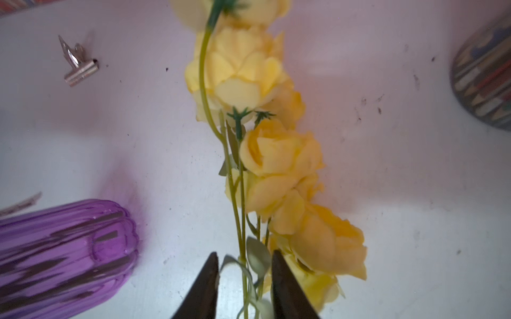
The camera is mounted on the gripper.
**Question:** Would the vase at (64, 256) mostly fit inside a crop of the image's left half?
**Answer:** yes

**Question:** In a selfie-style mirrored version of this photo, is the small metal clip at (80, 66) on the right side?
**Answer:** yes

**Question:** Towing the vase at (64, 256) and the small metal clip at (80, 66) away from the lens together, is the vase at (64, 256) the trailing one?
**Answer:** yes

